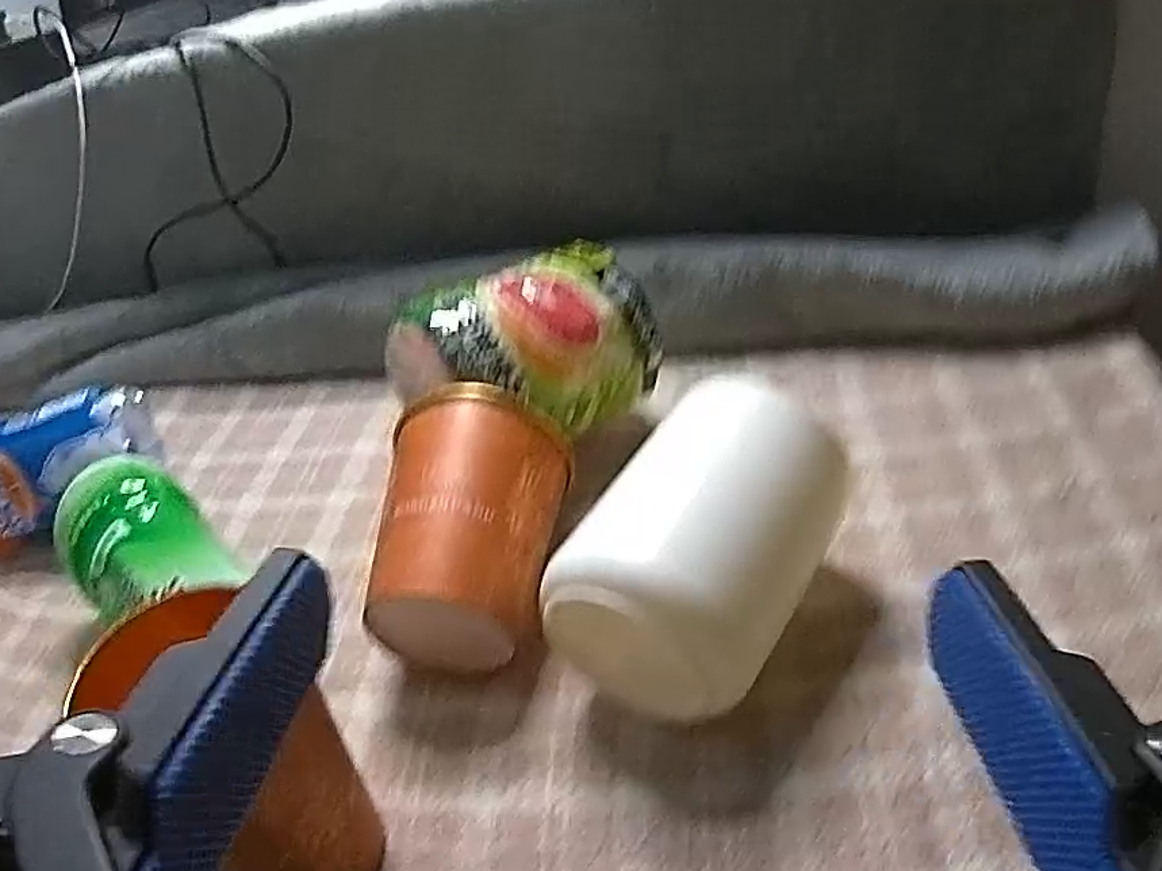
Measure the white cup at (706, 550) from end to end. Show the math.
Real size ≈ 11.1 cm
Endpoints: (599, 690), (811, 416)
Apparent size = sqrt((811 - 599)^2 + (690 - 416)^2) = 346 px
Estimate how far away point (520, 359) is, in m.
0.326
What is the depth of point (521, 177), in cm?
44.9
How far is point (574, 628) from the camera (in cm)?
23.6
